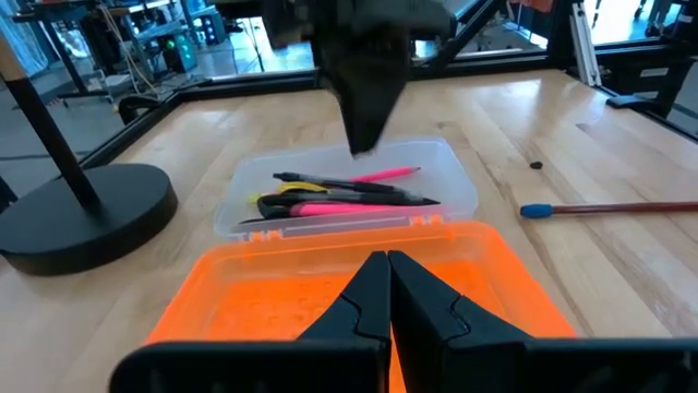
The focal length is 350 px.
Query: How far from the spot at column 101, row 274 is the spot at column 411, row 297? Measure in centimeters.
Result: Best guess: 32.8 centimeters.
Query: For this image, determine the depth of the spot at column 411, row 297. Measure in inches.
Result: That's 3.0 inches.
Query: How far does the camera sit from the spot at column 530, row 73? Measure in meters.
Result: Somewhere near 0.618 meters.
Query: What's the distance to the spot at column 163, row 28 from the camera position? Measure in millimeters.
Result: Its depth is about 3475 millimeters.
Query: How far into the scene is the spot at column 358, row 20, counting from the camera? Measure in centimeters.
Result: Estimated at 21.0 centimeters.
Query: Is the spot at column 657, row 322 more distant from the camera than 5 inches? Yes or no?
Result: Yes
